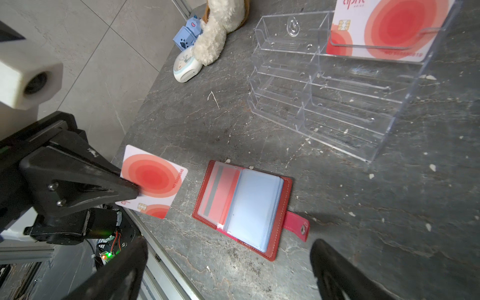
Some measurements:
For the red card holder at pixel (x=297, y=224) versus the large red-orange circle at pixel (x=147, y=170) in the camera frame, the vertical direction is down.
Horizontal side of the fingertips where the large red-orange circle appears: left
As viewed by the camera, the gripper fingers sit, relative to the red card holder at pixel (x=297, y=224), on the left.
